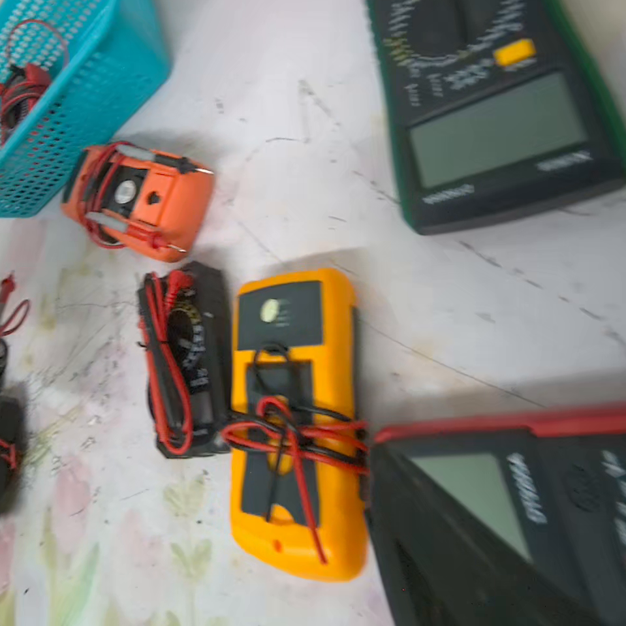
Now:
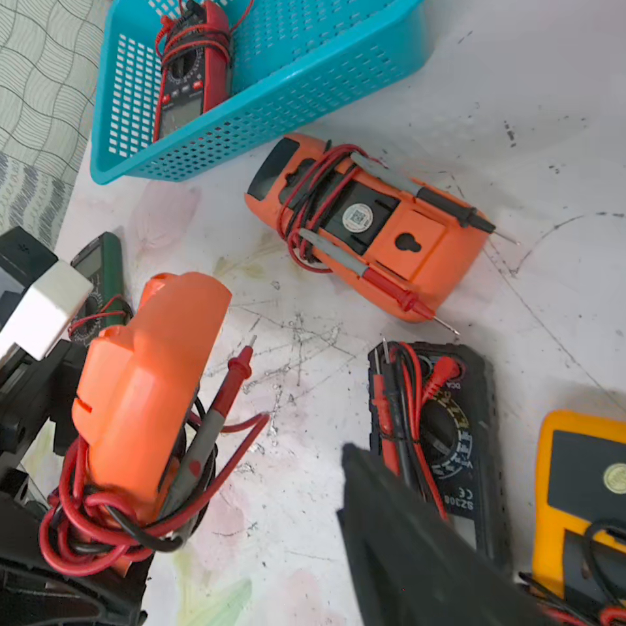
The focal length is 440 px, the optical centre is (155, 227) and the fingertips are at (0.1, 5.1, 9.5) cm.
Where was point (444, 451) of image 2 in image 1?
[187, 346]
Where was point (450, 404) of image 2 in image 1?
[189, 309]
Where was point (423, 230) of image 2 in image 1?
[161, 185]
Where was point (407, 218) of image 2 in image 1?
[152, 180]
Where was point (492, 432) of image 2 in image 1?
[221, 321]
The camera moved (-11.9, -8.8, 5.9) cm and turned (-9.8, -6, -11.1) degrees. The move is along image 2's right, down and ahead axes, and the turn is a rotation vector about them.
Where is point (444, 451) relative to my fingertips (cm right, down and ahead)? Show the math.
Match in image 1: (187, 346)
Lens distortion: small
Corrected for the turn = (187, 346) rotated by (9.8, 6, 11.1) degrees = (216, 277)
Disparity in x = 216 − 444 = -228 px
Pixels from centre = 216 − 155 = 61 px
Depth = (focal length × move right − pixels from centre × move ahead) / disparity = (440 × (-11.9) − 61 × 5.9) / (-228) = (-5236 − 359.9) / (-228) = -5595.9 / (-228) = 24.5 cm
Right of the camera ≈ 16.1 cm
Down from the camera ≈ 11.7 cm
Offset = (right, down, depth) − fingertips = (16.1, 11.7, 24.5) − (0.1, 5.1, 9.5) = (16.0, 6.6, 15.0) cm
Between the fingers? no
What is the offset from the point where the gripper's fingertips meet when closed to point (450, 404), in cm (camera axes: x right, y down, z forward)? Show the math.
Match in image 1: (189, 309)
Lens distortion: small
Corrected for the turn = (189, 309) rotated by (9.8, 6, 11.1) degrees = (225, 243)
Disparity in x = 225 − 450 = -225 px
Pixels from centre = 225 − 155 = 70 px
Depth = (focal length × move right − pixels from centre × move ahead) / disparity = (440 × (-11.9) − 70 × 5.9) / (-225) = (-5236 − 413) / (-225) = -5649 / (-225) = 25.1 cm
Right of the camera ≈ 16.9 cm
Down from the camera ≈ 9.5 cm
Offset = (right, down, depth) − fingertips = (16.9, 9.5, 25.1) − (0.1, 5.1, 9.5) = (16.8, 4.4, 15.6) cm
Between the fingers? no
